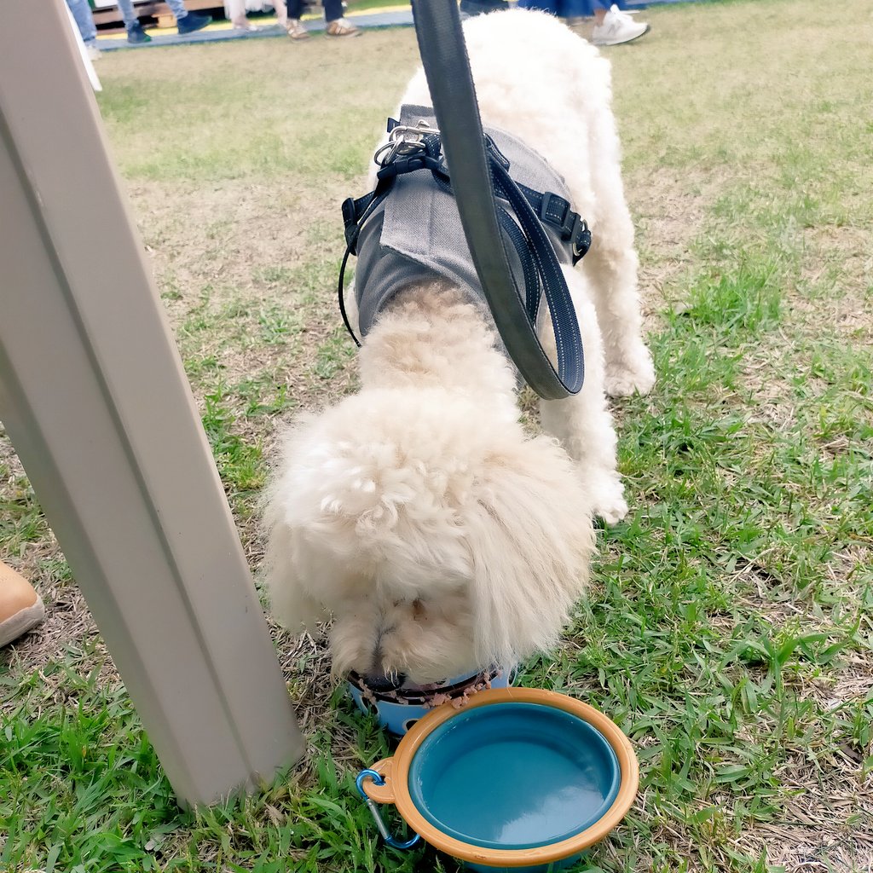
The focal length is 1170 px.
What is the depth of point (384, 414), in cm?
67.3
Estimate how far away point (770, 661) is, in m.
0.73
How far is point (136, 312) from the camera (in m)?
0.59
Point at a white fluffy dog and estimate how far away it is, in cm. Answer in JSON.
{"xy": [449, 424], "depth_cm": 67.1}
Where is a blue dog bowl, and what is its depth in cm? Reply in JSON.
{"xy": [507, 780], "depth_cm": 66.5}
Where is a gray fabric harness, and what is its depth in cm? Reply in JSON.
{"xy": [438, 229], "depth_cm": 79.8}
